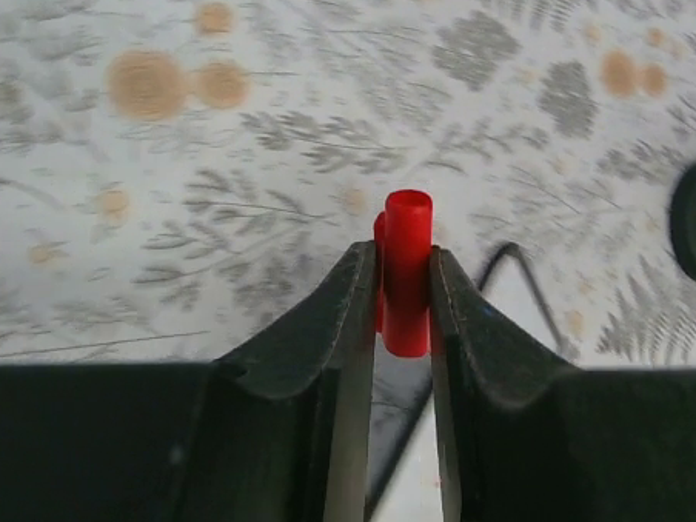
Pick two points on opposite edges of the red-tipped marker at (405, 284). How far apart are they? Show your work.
Physical size ≈ 4.1 cm
Edge pixels: (403, 356), (409, 190)
Apparent size = √((409 - 403)² + (356 - 190)²) = 166 px
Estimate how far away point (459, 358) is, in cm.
8.1
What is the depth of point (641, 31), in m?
0.509
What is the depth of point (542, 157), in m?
0.453
